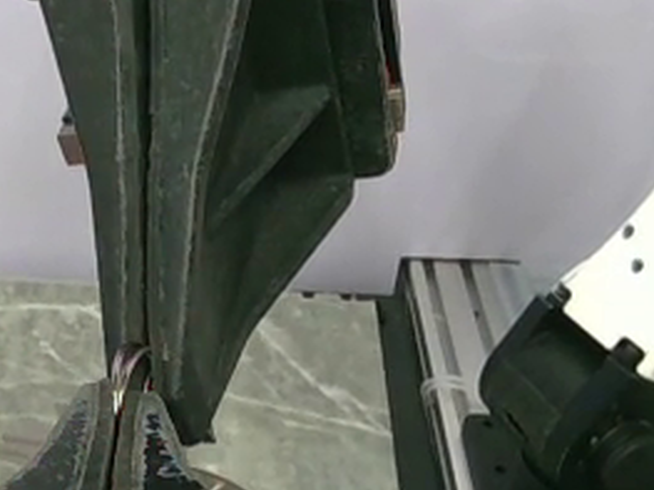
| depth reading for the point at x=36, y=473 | 10.1cm. |
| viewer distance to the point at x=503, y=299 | 77.1cm. |
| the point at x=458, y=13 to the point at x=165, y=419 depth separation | 57.8cm. |
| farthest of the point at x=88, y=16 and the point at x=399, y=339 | The point at x=399, y=339. |
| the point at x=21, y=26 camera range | 68.5cm. |
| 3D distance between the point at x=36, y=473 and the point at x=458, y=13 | 64.1cm. |
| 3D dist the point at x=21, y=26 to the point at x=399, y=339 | 35.5cm. |
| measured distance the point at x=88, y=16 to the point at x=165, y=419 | 7.6cm. |
